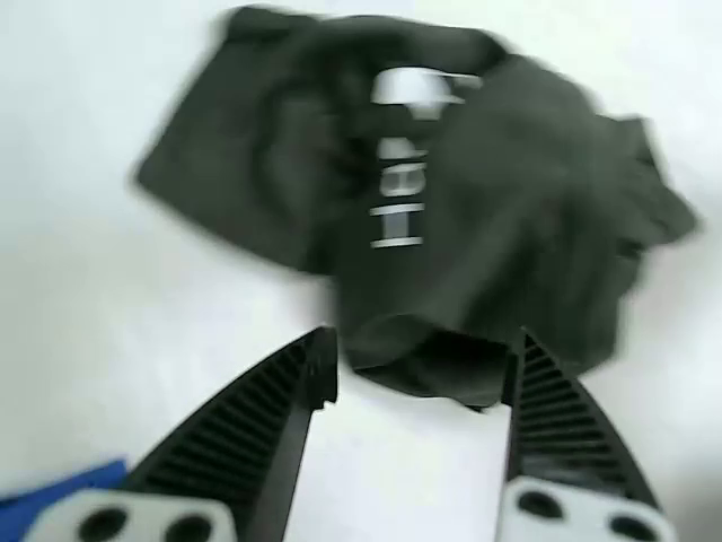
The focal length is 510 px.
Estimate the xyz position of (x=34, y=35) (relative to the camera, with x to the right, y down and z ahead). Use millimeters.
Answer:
(-173, -124, 268)

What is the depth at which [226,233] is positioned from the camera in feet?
0.890

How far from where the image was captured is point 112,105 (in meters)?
0.268

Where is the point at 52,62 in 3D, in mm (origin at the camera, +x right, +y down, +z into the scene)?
(-163, -109, 269)

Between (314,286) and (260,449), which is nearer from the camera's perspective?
(260,449)

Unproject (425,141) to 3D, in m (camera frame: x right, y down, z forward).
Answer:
(0.031, -0.063, 0.250)

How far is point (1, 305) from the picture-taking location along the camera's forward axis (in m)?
0.285

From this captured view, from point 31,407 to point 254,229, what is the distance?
0.544 feet

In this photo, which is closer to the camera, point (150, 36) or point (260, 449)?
point (260, 449)

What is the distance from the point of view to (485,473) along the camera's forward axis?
0.902ft

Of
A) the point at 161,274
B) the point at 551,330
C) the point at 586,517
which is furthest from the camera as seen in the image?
the point at 161,274

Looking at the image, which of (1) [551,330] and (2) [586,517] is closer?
(2) [586,517]

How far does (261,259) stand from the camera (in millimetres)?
271

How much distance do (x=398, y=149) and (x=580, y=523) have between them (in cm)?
21.0

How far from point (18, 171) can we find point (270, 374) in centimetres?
24.4

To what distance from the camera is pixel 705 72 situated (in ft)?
0.806

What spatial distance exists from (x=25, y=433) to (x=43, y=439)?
11mm

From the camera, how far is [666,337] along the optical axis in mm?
261

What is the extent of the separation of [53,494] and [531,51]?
346 mm

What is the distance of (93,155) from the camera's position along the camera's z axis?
0.892ft

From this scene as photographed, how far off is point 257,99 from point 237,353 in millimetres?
135

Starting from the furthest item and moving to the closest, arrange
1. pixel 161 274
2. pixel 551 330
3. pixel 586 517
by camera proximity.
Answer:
pixel 161 274 → pixel 551 330 → pixel 586 517

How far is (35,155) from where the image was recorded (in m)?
0.274
